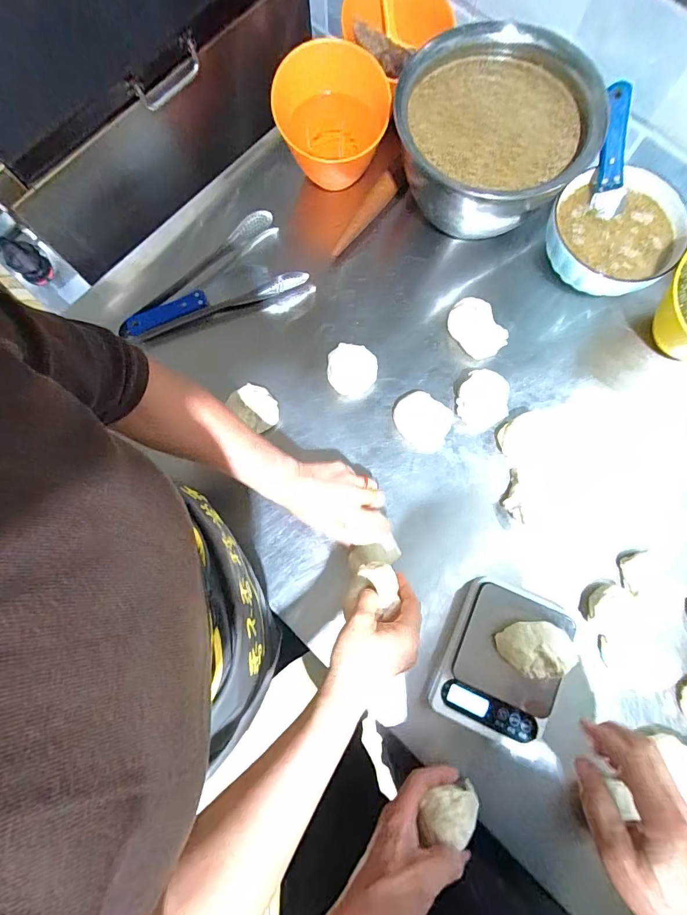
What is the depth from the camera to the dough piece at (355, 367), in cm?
57.3
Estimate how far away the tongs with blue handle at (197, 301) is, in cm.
59.3
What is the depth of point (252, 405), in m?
0.537
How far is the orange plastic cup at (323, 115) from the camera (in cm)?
58.0
